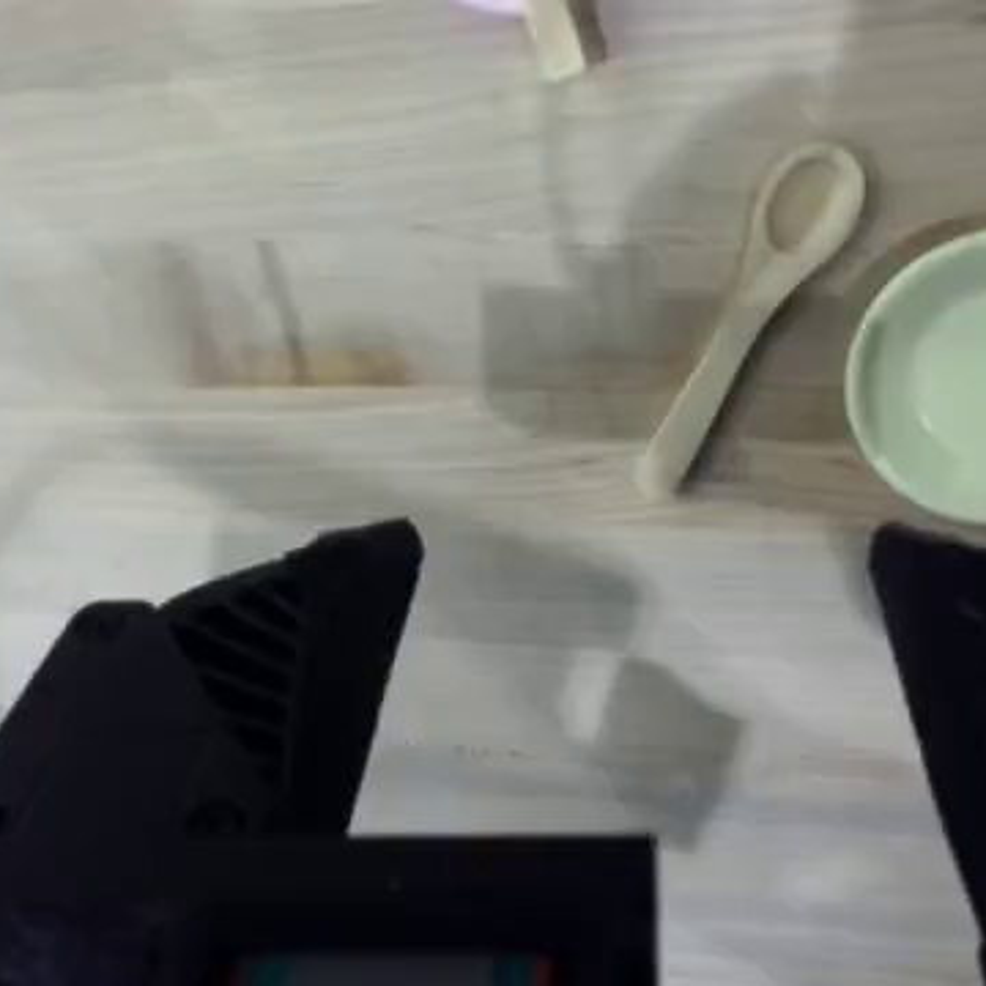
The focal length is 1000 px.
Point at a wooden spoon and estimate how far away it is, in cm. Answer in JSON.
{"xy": [749, 310], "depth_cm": 27.5}
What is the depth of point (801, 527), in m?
0.30
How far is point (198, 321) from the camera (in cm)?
31.5
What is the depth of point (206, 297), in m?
0.31
